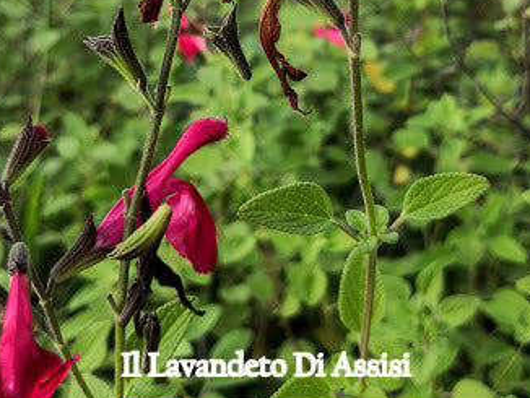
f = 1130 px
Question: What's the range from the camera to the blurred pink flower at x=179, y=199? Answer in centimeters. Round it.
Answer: Approximately 20 centimeters.

